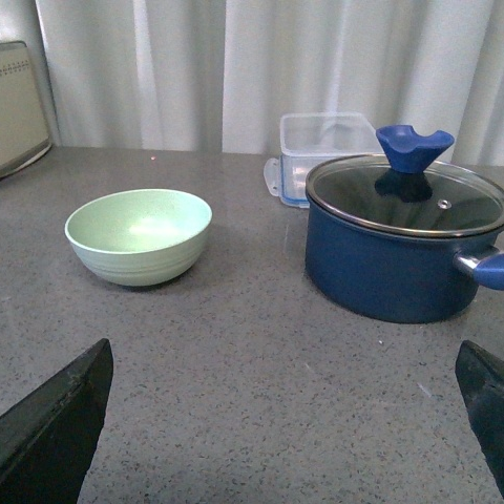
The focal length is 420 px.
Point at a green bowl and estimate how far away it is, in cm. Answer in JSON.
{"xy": [140, 236], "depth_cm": 44.3}
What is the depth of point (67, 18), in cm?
65.9
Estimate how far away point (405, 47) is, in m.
0.645
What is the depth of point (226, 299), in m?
0.375
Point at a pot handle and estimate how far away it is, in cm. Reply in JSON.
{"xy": [497, 270], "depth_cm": 27.7}
